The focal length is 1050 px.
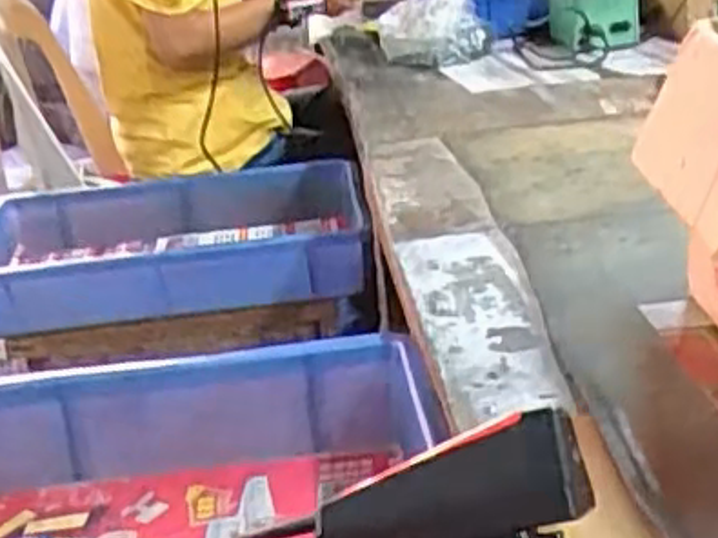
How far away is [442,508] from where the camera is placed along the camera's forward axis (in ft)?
0.868

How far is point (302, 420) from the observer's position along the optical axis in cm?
67.8

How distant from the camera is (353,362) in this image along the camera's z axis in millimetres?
661

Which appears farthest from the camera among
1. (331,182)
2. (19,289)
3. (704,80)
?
(331,182)

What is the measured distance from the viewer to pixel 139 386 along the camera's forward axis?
2.150 feet

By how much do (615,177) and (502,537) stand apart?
1.978 feet

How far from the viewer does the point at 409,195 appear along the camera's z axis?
0.839m

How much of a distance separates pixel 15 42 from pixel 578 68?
87.1 cm

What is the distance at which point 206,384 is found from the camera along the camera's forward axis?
2.174 ft

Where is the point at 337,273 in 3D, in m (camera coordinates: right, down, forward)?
(-0.022, 0.005, 1.070)

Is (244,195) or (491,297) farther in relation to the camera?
(244,195)

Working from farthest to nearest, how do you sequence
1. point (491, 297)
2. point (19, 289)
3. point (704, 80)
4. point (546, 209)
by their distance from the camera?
1. point (19, 289)
2. point (546, 209)
3. point (491, 297)
4. point (704, 80)

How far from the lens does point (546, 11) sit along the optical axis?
1.371m

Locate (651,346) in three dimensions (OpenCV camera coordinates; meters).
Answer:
(0.149, 0.039, 0.529)

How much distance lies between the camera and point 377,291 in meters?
1.072

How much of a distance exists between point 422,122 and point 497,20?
1.240 ft

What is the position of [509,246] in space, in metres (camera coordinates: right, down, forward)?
(0.101, -0.015, 0.701)

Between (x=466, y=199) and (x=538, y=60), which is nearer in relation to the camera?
(x=466, y=199)

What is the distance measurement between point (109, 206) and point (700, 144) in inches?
38.41

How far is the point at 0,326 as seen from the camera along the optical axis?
3.564ft

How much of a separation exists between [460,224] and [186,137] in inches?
30.99

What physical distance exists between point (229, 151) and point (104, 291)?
467 millimetres

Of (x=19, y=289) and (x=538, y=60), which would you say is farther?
(x=538, y=60)
